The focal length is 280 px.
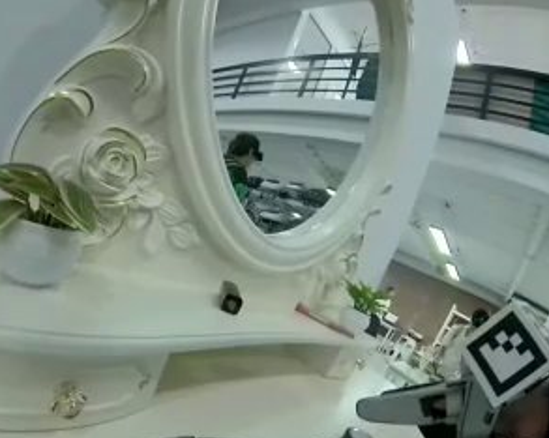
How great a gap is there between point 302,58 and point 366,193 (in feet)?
14.829

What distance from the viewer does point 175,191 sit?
0.959 ft

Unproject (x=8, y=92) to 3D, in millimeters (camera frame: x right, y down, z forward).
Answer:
(-240, -145, 201)

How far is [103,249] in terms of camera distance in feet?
0.785

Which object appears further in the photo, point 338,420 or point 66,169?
point 338,420

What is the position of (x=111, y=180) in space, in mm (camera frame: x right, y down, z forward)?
(-132, -38, 215)

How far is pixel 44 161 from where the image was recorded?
187 millimetres

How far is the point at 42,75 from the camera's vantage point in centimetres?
22.2

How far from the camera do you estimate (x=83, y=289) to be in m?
0.172

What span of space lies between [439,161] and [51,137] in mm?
3151

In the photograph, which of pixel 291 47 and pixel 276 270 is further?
pixel 291 47

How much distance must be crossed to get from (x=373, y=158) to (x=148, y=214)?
505mm

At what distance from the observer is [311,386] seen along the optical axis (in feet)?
1.368

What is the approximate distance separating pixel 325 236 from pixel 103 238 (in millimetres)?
380

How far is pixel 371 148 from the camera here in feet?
2.098

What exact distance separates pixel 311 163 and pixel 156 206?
3.919 metres

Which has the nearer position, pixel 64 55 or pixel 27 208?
pixel 27 208

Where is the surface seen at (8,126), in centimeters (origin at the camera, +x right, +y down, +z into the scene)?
(-24.5, -11.1, 20.5)

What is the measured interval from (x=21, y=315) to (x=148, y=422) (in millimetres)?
144

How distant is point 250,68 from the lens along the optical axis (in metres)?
4.809

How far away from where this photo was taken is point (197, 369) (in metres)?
0.301

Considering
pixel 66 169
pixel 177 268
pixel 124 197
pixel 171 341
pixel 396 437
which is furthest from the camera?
pixel 396 437

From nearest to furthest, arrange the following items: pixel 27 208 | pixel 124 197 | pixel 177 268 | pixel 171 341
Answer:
pixel 27 208, pixel 171 341, pixel 124 197, pixel 177 268
